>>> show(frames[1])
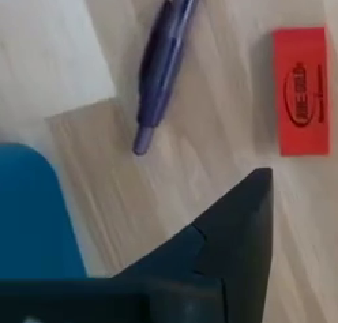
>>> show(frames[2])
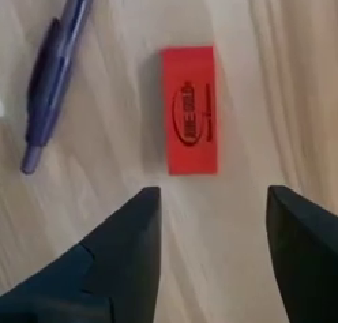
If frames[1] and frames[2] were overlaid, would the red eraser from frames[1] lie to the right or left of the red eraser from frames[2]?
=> Right
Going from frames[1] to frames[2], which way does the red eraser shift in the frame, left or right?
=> Left
